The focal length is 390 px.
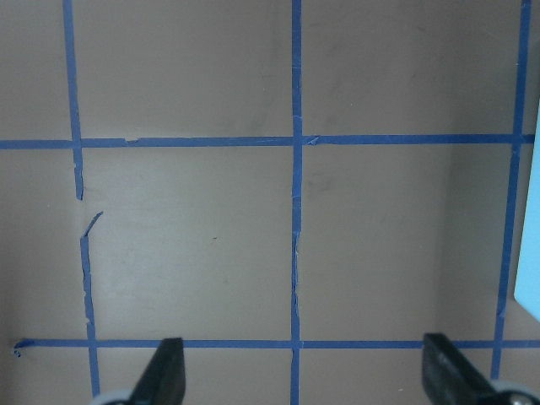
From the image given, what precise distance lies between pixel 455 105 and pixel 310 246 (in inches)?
8.67

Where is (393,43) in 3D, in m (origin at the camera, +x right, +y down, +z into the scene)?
(0.125, -0.165, 0.411)

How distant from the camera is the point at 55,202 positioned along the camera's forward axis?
448mm

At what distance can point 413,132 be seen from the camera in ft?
1.394

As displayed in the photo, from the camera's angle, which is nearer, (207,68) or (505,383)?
(207,68)

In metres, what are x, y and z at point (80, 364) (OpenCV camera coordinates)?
(-0.240, 0.204, 0.480)

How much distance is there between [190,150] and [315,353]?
0.281 metres

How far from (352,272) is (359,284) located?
17mm

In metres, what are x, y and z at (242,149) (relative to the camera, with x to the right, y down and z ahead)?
(-0.036, -0.056, 0.433)

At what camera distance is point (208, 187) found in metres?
0.440

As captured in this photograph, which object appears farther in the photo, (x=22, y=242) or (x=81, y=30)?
(x=22, y=242)

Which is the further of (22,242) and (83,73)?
(22,242)

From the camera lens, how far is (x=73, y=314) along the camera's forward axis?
0.469m

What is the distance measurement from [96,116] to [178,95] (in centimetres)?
9.4

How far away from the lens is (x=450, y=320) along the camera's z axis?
1.502 ft

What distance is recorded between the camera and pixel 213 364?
1.559ft

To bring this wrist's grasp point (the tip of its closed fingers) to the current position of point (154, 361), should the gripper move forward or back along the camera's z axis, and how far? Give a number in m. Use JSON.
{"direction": "back", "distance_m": 0.035}

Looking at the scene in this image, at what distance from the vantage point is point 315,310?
0.461m

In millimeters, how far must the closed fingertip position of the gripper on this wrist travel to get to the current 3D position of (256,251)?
293

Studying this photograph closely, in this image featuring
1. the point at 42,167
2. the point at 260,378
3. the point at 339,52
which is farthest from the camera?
the point at 260,378

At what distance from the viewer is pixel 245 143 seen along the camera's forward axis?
432 mm

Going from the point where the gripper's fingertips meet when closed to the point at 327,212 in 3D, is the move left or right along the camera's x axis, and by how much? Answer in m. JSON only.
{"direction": "right", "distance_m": 0.049}

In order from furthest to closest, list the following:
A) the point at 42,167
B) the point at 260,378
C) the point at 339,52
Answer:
the point at 260,378, the point at 42,167, the point at 339,52

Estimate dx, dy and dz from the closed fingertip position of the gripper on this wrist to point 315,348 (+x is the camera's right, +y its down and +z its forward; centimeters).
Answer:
(3.7, 11.8, 30.9)

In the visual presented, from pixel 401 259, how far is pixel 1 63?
49.6 cm

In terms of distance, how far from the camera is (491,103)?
1.370ft

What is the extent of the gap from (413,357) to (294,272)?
7.00 inches
